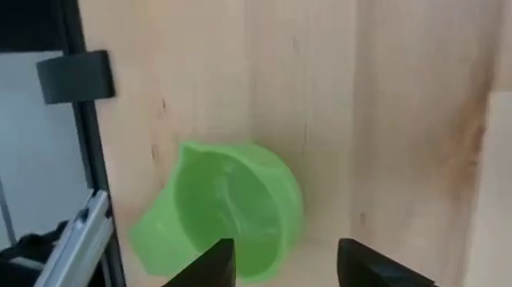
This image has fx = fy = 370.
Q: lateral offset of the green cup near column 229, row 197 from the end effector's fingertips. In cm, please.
About 2.3 cm left, I think.
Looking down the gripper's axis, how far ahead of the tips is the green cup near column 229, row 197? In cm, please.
Looks like 6.4 cm.
